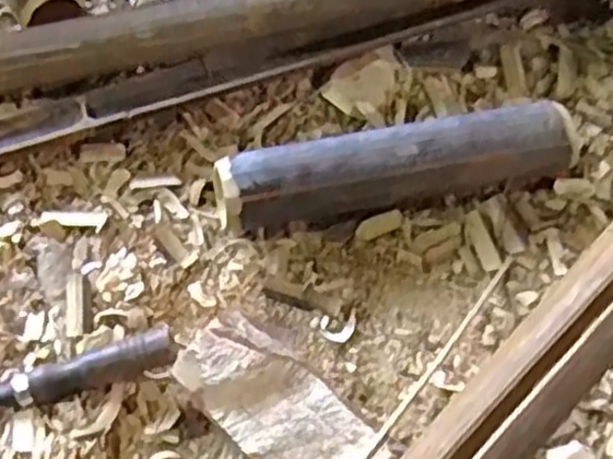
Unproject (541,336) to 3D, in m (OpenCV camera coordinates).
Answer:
(0.135, 0.061, 0.492)

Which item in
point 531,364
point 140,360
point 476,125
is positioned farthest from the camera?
point 476,125

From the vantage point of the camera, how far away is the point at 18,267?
22.70 inches

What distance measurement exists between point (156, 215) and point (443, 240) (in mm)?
212

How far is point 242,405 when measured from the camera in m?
0.518

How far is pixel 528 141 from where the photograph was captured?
0.599 metres

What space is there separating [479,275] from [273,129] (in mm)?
190

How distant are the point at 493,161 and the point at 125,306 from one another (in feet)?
0.923

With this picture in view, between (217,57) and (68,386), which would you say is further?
(217,57)

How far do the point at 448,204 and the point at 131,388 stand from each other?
27.2cm

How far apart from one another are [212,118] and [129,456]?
0.864ft

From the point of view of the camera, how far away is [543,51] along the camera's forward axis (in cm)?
68.3

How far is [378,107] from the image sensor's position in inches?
25.70

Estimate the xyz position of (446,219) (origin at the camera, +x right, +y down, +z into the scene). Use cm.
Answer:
(10.3, -0.8, 62.4)

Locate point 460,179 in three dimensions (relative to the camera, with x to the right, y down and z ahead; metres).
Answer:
(0.110, -0.036, 0.600)

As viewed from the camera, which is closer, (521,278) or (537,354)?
(537,354)

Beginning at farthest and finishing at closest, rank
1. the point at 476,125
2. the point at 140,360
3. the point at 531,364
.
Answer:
the point at 476,125, the point at 140,360, the point at 531,364

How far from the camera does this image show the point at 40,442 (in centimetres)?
52.9

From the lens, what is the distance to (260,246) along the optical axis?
0.609m

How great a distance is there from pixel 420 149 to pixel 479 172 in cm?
4.7

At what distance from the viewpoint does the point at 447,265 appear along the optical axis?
60.9 centimetres

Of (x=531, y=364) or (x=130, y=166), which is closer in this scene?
(x=531, y=364)

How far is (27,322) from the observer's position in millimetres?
564
